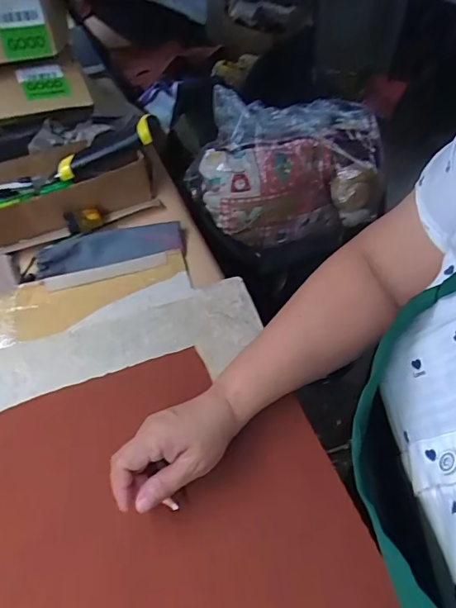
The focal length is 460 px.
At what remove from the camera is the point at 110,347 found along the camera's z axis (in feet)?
1.558

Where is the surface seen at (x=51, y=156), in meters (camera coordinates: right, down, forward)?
(-0.224, -0.187, 0.588)

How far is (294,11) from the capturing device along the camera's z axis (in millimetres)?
2069

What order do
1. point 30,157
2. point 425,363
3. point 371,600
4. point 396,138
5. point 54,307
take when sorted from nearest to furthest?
point 425,363 < point 371,600 < point 54,307 < point 30,157 < point 396,138

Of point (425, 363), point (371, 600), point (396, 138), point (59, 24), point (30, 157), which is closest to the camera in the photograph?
point (425, 363)

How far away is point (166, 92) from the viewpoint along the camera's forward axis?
951 mm

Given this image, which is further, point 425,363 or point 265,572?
point 265,572

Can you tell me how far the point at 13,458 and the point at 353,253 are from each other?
345mm

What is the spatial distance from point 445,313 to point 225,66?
24.09 inches

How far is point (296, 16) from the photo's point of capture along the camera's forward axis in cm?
208.0

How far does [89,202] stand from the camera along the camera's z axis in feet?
1.883

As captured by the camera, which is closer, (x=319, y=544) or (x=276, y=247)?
(x=319, y=544)

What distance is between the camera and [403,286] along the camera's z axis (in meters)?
0.372

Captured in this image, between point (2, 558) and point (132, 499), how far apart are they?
0.370 feet

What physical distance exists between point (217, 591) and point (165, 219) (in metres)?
0.415

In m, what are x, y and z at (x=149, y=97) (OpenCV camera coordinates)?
(-0.164, -0.430, 0.964)

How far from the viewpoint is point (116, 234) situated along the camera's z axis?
0.548m

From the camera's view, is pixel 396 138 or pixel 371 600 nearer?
pixel 371 600

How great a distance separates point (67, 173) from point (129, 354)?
0.250 metres

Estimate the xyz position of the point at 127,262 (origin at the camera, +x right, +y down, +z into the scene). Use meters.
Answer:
(-0.115, -0.048, 0.530)

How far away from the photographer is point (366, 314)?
0.388 meters

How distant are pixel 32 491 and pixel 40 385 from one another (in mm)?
102

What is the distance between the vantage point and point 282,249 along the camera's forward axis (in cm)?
66.0
